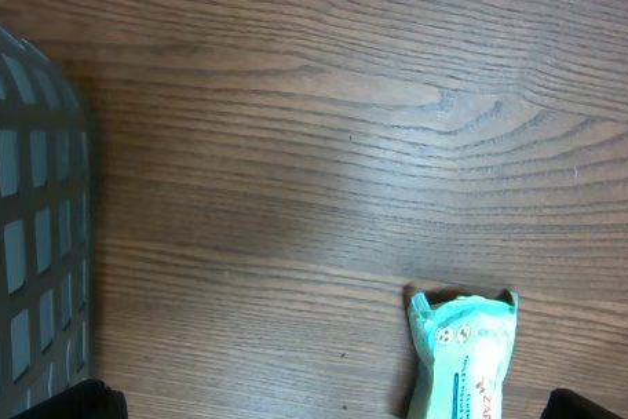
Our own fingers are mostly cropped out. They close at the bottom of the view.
Should you shift left or right to be lined up with the teal packet? Tell me briefly. -> Easy: right.
Determine if the end effector, advanced 13 centimetres along its pointing direction, would still be short of the teal packet. (Y/N) -> Y
